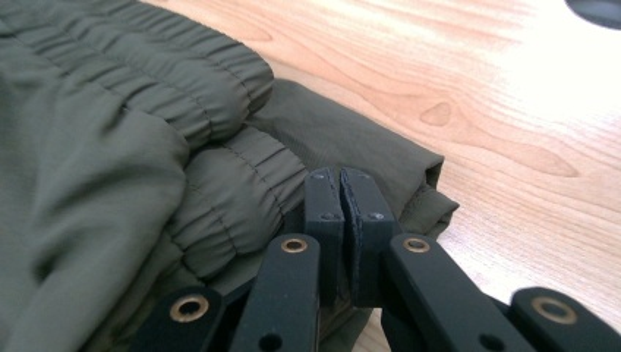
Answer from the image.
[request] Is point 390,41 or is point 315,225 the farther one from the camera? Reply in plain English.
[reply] Seen from the camera, of point 390,41 and point 315,225 the further one is point 390,41.
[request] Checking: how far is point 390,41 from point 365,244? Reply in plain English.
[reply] The real-world distance between point 390,41 and point 365,244 is approximately 136 millimetres.
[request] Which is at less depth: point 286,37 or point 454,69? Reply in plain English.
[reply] Between point 286,37 and point 454,69, the one more in the foreground is point 454,69.
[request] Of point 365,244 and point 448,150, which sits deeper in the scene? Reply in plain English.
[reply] Measured from the camera, the farther of point 365,244 and point 448,150 is point 448,150.
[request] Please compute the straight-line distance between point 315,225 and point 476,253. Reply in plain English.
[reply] The Euclidean distance from point 315,225 to point 476,253 measures 78 millimetres.
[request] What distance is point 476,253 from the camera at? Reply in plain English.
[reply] Measured from the camera, point 476,253 is 122 millimetres away.
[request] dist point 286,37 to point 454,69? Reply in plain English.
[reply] From point 286,37 to point 454,69 it is 98 millimetres.
